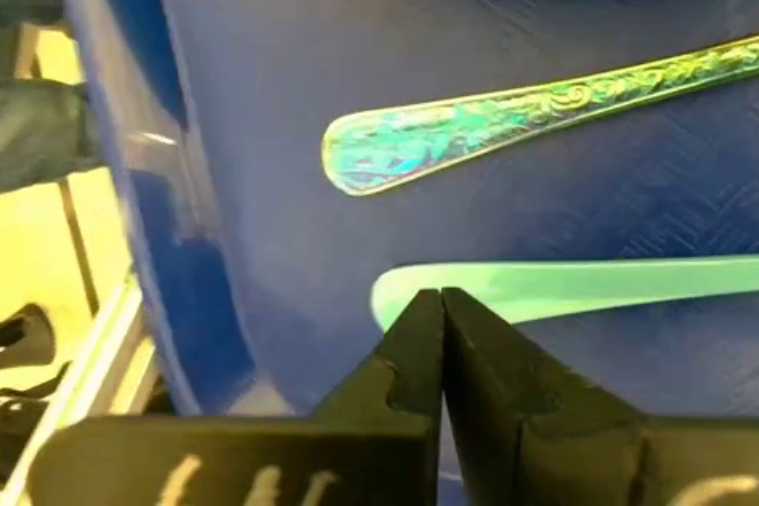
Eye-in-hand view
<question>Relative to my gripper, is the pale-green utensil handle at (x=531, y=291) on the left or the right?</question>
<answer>right</answer>
